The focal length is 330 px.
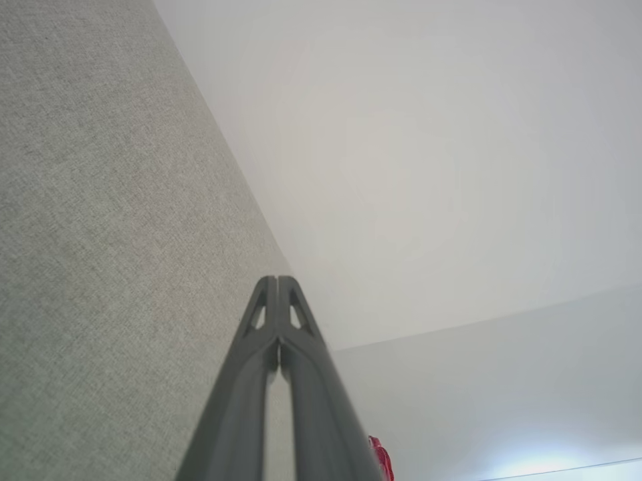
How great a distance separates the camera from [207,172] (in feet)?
1.009

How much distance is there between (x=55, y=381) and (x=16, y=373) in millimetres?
16

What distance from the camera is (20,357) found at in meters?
0.120

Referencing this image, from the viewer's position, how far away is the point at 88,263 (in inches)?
6.21

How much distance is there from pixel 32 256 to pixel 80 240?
26 mm

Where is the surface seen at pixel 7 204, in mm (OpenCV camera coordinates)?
(-140, -16, 128)

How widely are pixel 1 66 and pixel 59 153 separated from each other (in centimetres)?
5.0

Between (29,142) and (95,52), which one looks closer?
(29,142)

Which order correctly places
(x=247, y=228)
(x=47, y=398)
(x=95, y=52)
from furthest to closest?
(x=247, y=228), (x=95, y=52), (x=47, y=398)

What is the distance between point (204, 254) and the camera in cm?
25.3

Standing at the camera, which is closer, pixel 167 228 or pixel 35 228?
pixel 35 228

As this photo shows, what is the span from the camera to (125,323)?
0.169 metres

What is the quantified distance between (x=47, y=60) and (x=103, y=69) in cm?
4.8

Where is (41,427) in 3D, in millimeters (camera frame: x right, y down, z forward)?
(-115, 79, 121)

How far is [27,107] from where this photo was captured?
14.8 centimetres

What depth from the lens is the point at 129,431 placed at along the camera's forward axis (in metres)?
0.156

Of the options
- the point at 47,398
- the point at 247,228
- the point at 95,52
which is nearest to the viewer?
the point at 47,398

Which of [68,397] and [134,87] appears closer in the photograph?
[68,397]

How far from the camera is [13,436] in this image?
11.1 centimetres

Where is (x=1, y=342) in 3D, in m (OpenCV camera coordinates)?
(-0.128, 0.042, 0.115)

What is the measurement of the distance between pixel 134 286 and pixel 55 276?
0.147 feet

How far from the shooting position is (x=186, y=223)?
0.244 m

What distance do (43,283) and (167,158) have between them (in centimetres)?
14.4
